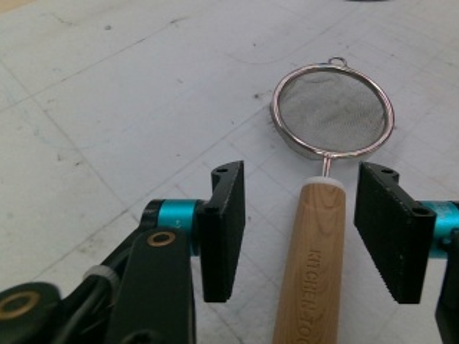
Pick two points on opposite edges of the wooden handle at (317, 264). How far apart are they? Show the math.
Physical span ~ 2.2 cm
Edge pixels: (287, 262), (340, 267)
Span in pixels = sqrt((340 - 287)**2 + (267 - 262)**2) = 53 px
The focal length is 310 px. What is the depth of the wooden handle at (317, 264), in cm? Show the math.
Distance from the camera = focal length * physical span / span in pixels = 310 * 2.2 / 53 = 12.9 cm
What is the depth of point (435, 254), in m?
0.08
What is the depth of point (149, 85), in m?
0.22
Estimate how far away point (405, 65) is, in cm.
22.2
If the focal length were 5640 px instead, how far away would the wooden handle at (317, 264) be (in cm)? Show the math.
Distance from the camera = focal length * physical span / span in pixels = 5640 * 2.2 / 53 = 234.1 cm
